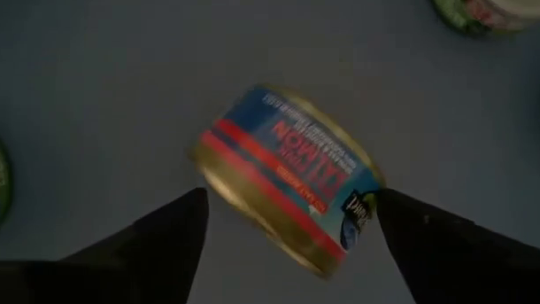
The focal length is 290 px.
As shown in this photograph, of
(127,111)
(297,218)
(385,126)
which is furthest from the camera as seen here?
(385,126)

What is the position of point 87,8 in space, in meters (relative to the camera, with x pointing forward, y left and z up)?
(0.161, 0.104, 0.081)

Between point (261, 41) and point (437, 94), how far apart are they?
12.2cm

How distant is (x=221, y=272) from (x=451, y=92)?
0.632 ft

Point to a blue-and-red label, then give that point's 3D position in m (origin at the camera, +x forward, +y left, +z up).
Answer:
[286, 176], at (0.091, -0.005, -0.008)

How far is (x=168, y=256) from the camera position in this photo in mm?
78

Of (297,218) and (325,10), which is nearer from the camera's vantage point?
(297,218)

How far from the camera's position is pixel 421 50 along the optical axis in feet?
0.617

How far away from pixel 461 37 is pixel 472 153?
79 mm

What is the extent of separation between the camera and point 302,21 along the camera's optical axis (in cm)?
17.7

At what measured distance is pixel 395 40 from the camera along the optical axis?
185 millimetres

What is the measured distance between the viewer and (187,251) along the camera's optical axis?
0.094 metres

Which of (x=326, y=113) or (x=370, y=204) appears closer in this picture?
(x=370, y=204)

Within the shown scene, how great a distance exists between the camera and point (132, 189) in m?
0.169

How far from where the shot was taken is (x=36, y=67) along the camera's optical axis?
0.523 feet

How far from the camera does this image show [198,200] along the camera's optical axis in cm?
10.3

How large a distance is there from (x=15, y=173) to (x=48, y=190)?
0.76 inches

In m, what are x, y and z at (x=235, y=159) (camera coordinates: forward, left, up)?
(0.093, 0.011, -0.002)
